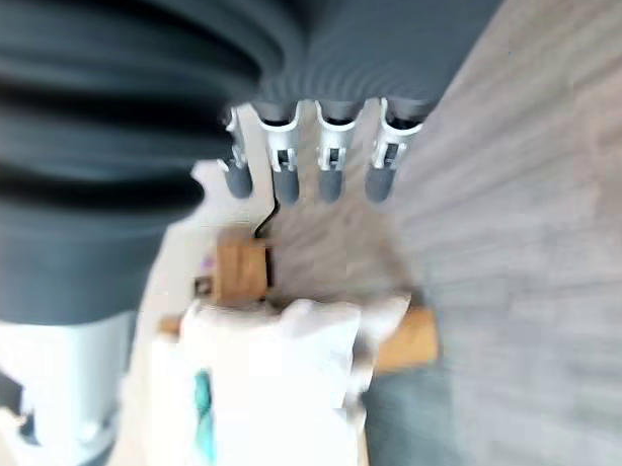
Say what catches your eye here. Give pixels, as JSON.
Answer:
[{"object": "teal garment", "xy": [203, 415]}]

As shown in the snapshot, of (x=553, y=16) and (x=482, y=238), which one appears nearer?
(x=553, y=16)

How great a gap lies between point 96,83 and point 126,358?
0.111 meters

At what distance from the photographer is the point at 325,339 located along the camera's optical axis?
25.54 inches

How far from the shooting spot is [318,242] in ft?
4.234

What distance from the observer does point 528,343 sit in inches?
24.54

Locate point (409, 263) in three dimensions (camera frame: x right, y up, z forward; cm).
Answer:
(26.6, -8.4, 87.1)

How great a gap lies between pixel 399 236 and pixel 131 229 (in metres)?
0.866

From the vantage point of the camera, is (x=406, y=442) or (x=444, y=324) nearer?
(x=444, y=324)

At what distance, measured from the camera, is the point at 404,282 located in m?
0.892

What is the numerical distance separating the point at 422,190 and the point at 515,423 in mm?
537

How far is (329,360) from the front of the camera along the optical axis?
646mm

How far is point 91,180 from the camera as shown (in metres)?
0.067

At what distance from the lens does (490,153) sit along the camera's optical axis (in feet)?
2.154

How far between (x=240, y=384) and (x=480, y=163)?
68.7 cm

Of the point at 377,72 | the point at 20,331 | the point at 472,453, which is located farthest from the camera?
the point at 472,453

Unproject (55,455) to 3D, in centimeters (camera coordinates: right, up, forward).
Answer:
(-11.5, -10.0, 13.4)

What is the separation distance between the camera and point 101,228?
0.072 metres
